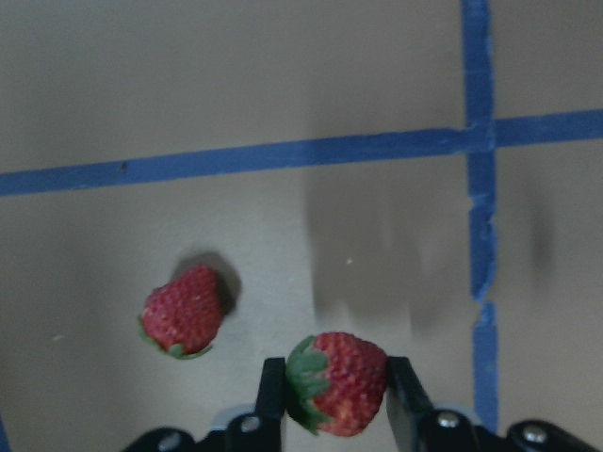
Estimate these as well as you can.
Farther one, the strawberry at (341, 374) or the spot at (92, 347)?
Answer:
It's the spot at (92, 347).
Can you tell me whether the spot at (286, 261) or the spot at (439, 52) is closer to the camera?
Answer:
The spot at (439, 52), it seems.
Tell me how far it is between the strawberry at (341, 374) and the spot at (92, 347).
Answer:
I'd say 130 millimeters.
Camera distance of the spot at (92, 152)?
Answer:
That's 179 millimeters.
From this vantage point, how far off is the spot at (421, 166)?
Answer:
It's about 160 millimeters away.
depth from camera for the spot at (166, 169)
Answer:
It's roughly 175 millimeters from the lens.
Let me know whether the spot at (197, 397) is farther from the camera than 300 millimeters.
Answer:
no
